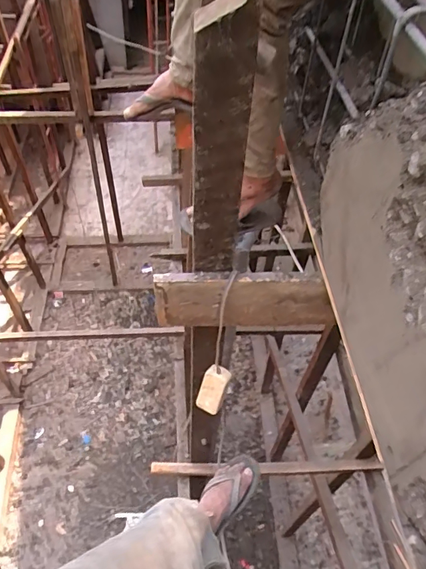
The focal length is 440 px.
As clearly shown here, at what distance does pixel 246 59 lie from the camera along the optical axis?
0.473 meters

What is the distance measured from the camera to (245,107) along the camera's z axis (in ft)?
1.680

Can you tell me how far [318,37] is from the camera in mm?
833

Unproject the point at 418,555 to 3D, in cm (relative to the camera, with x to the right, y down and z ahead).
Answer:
(23.5, 31.0, 51.2)

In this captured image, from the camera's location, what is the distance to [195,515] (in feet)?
2.145

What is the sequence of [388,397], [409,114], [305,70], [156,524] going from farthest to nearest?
[305,70] → [156,524] → [388,397] → [409,114]

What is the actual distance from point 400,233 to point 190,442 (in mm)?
1330

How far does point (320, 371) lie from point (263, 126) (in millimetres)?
1577

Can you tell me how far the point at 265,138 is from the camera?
896 millimetres

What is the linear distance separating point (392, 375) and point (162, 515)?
38.6 cm

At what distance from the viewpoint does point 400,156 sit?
495 millimetres

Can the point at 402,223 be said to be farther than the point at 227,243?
No

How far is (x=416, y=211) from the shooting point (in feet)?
1.614

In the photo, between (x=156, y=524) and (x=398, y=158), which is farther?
(x=156, y=524)

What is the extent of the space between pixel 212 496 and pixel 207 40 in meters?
0.951

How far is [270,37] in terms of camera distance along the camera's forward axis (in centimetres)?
70.4

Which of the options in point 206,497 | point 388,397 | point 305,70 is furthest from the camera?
point 206,497

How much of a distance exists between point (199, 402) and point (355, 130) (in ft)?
2.226

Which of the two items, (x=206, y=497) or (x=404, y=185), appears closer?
(x=404, y=185)

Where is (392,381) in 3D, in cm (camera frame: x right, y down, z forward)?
(22.2, 12.0, 54.5)

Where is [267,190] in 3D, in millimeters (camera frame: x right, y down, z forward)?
(127, -219, 1012)

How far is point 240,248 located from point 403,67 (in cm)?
77.8

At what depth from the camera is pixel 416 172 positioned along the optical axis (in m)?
0.475
